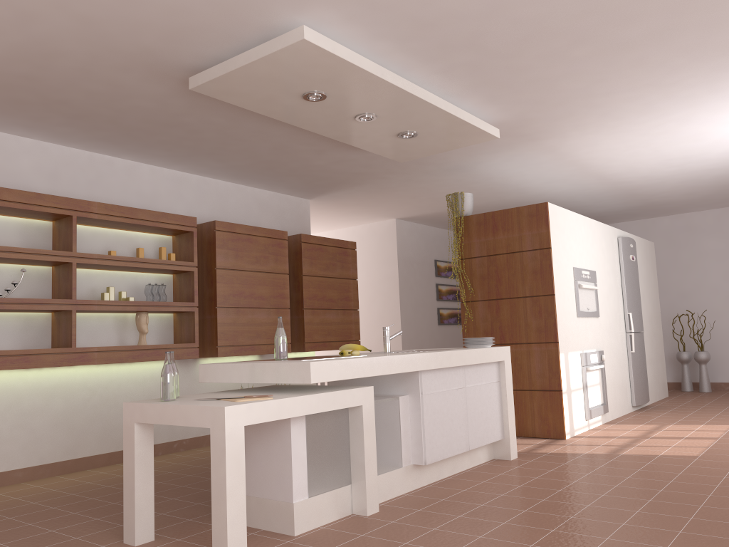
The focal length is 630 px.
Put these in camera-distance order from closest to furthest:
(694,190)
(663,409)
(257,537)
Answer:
(257,537) → (663,409) → (694,190)

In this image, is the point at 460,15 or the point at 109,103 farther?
the point at 109,103

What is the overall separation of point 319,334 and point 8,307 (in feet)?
9.98

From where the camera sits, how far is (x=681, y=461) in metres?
4.16

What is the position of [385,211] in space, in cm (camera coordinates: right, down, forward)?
(27, -78, 801)

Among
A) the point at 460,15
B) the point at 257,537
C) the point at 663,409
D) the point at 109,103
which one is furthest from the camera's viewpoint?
the point at 663,409

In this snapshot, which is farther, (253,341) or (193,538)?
(253,341)

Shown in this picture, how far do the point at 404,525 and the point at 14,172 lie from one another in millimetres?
3716

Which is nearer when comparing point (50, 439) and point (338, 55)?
point (338, 55)

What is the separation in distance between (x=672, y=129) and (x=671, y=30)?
1941 mm

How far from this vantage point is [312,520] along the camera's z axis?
3.03 metres

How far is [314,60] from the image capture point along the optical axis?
10.9 ft

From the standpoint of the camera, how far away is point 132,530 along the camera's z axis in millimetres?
2899

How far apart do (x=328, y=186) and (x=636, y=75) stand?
3.31 meters

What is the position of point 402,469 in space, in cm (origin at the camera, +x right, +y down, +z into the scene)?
(22, 113, 364)

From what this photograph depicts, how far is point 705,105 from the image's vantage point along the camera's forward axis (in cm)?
465

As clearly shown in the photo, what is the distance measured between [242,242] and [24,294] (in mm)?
1884

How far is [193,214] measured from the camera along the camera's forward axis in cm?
585

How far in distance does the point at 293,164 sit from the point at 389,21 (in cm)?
261

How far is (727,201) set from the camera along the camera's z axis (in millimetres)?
8353

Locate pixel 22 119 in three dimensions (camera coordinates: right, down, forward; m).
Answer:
(-2.35, -1.06, 4.33)

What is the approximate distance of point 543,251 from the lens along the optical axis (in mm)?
5412

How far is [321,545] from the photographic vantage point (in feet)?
9.08
